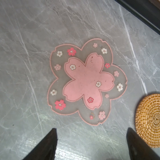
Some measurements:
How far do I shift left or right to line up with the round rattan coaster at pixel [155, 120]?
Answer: From here, 14 centimetres to the right.
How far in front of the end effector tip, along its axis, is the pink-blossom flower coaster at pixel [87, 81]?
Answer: 9 centimetres forward.
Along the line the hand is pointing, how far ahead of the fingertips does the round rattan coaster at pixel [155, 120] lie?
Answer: Around 8 centimetres to go.
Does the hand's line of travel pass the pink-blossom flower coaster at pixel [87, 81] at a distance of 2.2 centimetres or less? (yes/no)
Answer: yes
